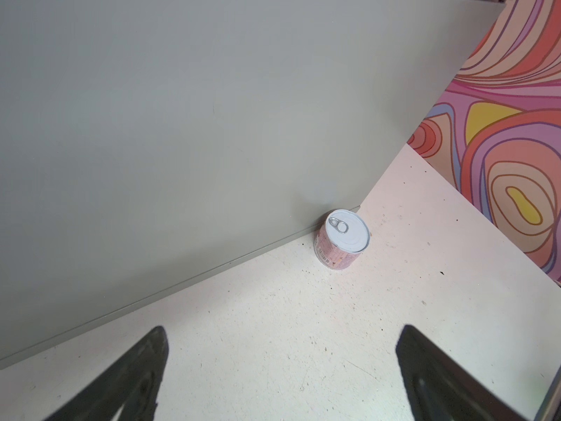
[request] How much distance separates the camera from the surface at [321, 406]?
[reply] 11.6 in from the camera.
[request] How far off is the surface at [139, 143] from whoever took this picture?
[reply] 5.6 in from the camera.
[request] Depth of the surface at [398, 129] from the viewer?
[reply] Somewhere near 11.8 in.
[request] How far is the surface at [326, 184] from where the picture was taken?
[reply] Looks like 12.3 in.
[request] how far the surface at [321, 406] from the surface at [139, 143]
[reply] That's roughly 13.2 in.
